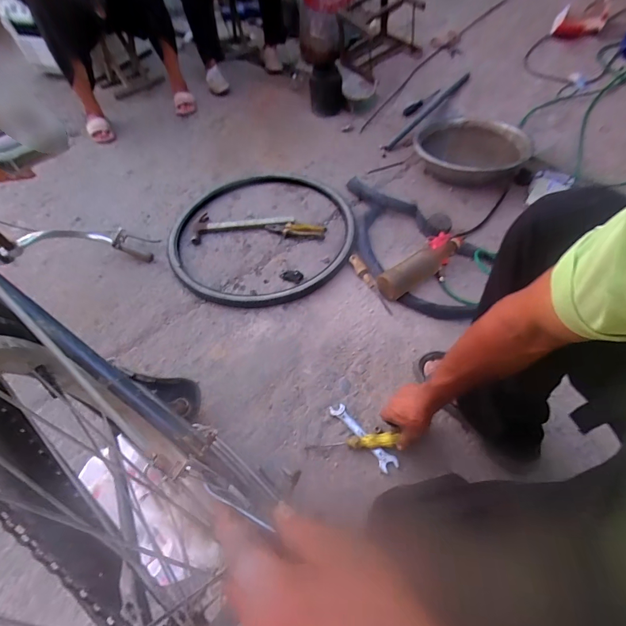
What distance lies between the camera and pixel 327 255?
1.023 m

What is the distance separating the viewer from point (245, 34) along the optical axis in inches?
82.25

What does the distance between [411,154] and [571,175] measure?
1.832 ft

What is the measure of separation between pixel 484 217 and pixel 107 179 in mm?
1438

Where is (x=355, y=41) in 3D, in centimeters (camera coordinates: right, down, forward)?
(25.1, -159.0, 196.2)

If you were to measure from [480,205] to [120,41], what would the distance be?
6.282 feet

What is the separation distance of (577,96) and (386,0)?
0.996m

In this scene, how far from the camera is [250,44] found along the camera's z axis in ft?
6.884

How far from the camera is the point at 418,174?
122.6 centimetres

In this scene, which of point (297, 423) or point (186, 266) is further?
point (186, 266)

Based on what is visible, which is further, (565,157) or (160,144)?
(160,144)

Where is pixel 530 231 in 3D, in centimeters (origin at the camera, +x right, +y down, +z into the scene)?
(28.6, -10.8, 44.0)

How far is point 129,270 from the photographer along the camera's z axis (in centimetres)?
102.8

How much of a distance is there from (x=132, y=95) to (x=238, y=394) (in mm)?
1785

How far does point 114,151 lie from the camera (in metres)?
1.418

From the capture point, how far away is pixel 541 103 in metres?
1.339

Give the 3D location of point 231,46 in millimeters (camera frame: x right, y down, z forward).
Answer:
(-483, -1579, 1986)

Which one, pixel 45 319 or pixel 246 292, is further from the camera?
pixel 246 292

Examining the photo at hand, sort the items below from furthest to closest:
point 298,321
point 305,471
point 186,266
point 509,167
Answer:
1. point 509,167
2. point 186,266
3. point 298,321
4. point 305,471

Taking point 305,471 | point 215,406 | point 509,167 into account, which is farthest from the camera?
point 509,167

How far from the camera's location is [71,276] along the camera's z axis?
102.7 centimetres

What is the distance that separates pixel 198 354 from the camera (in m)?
0.845

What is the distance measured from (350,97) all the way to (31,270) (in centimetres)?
145.0
